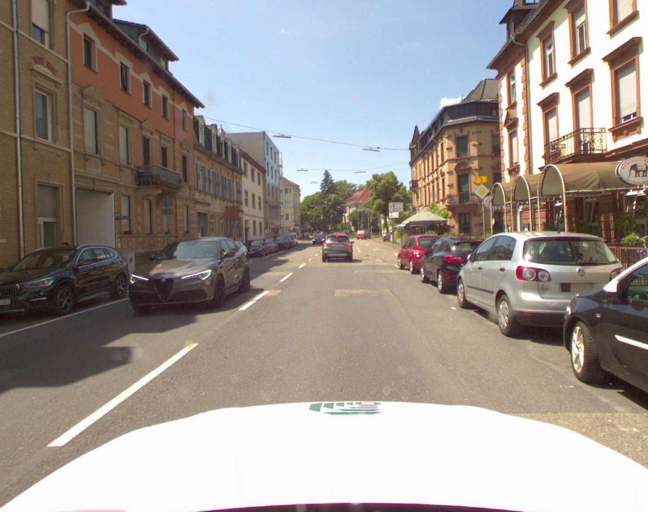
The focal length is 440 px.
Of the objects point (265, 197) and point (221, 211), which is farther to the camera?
point (265, 197)

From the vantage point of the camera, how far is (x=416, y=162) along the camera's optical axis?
2330 inches

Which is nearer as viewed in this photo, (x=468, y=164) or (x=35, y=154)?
(x=35, y=154)

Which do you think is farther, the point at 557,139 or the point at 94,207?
the point at 94,207

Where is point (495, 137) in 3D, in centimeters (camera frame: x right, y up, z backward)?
(1533, 1040, -3854)

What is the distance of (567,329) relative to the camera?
16.3ft

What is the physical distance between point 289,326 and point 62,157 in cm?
1330

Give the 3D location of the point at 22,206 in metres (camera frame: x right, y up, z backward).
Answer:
(-9.48, 1.57, -14.26)

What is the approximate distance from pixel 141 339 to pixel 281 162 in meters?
65.7

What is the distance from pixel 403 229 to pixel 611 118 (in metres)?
32.1

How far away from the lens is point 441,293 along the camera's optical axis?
1139 centimetres

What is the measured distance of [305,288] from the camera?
12.8m

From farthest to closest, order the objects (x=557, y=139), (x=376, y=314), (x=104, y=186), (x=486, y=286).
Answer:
(x=104, y=186)
(x=557, y=139)
(x=376, y=314)
(x=486, y=286)

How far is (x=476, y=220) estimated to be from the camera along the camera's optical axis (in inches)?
1519

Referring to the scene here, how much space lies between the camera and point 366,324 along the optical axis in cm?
759

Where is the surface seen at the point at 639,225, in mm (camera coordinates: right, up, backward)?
(10163, 982, -13852)

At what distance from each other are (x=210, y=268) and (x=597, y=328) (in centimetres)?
794

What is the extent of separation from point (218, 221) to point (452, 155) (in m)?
21.5

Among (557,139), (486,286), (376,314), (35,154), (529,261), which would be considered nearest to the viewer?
(529,261)

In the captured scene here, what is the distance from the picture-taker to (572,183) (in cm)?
1343

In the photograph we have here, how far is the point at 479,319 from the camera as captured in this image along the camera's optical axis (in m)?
7.80

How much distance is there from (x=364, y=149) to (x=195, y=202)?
12696 millimetres

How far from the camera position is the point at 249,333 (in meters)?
7.15
